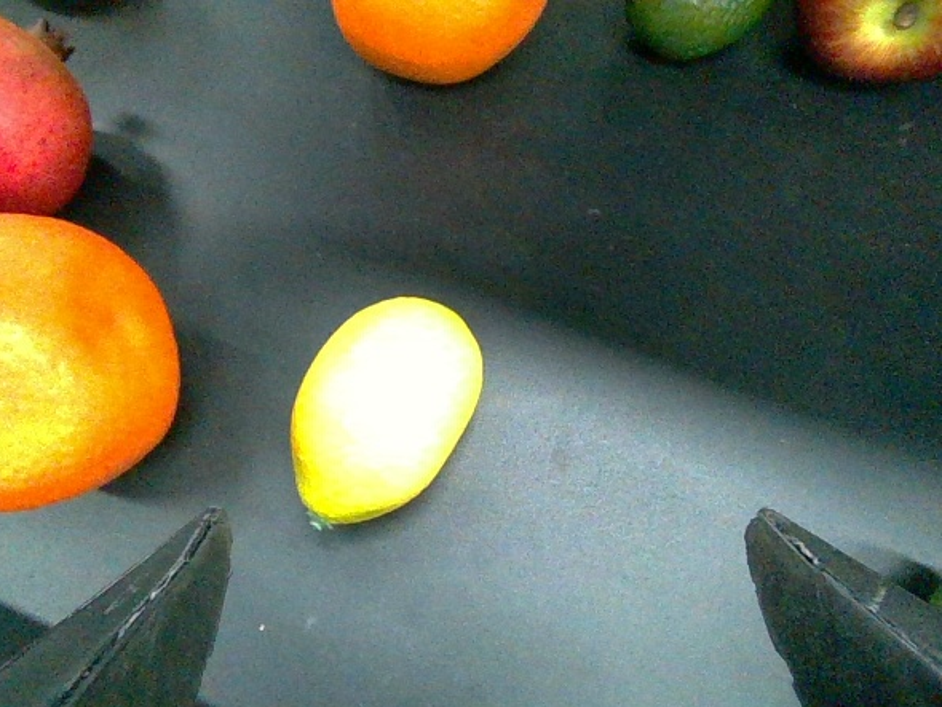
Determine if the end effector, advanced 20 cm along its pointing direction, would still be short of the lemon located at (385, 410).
no
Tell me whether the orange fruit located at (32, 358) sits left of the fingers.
yes
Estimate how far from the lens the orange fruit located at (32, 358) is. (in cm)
17.5
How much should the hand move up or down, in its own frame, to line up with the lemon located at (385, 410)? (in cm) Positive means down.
3.6
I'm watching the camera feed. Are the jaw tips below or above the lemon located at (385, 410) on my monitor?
below
